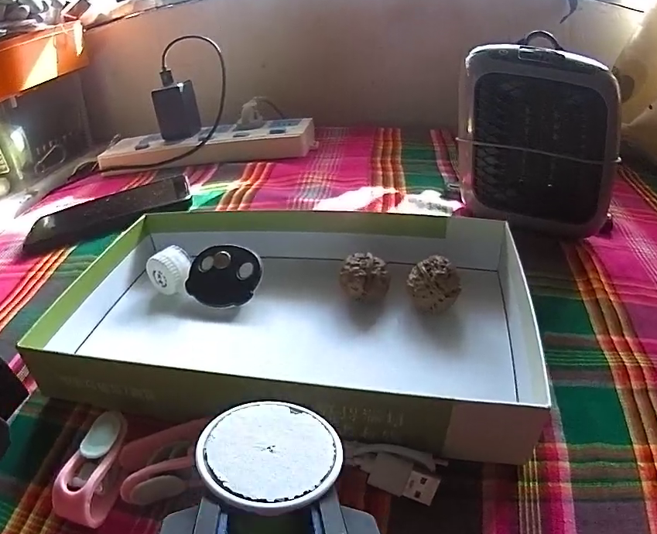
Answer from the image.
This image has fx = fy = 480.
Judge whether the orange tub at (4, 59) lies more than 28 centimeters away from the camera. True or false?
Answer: True.
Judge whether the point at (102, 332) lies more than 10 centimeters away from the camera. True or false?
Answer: True.
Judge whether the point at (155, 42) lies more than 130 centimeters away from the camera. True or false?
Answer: False.
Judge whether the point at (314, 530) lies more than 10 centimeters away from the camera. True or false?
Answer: False.
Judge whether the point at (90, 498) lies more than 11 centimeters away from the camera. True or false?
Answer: True.
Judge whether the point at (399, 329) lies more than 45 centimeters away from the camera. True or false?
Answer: False.
